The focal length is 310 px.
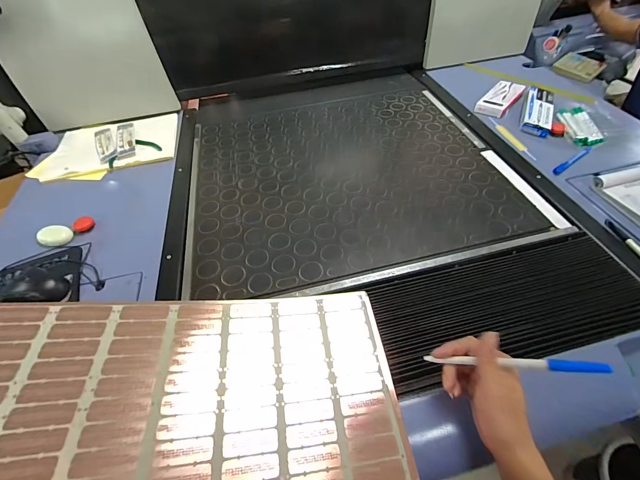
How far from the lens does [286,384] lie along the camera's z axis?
0.393 m

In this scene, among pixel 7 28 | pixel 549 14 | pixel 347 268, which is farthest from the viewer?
pixel 549 14

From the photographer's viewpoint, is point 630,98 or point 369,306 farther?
point 630,98

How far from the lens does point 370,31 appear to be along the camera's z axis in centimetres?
135.9

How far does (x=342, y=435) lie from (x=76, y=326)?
0.352m

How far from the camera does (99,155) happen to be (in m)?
0.820

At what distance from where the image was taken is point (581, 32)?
143.0 cm

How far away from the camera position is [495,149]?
2.477ft

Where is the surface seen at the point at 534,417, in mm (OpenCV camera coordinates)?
(722, 597, 1021)

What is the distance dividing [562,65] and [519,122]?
2.979 feet

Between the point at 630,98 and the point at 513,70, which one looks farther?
the point at 630,98

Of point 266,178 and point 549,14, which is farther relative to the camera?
point 549,14

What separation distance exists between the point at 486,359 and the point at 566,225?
41.1cm

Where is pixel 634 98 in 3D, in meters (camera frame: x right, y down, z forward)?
(1.583, -0.710, 1.523)

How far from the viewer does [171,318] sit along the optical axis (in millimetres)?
420

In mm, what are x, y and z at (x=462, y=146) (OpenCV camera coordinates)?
(349, -228, 749)

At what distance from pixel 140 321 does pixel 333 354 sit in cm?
26.0

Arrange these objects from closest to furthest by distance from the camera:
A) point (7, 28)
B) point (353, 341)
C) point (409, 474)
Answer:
point (409, 474)
point (353, 341)
point (7, 28)

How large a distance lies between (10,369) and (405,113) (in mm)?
931

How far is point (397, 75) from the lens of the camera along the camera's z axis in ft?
3.542

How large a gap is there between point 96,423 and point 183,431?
0.281ft

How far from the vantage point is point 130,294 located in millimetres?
535

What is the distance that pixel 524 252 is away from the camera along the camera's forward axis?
558 millimetres
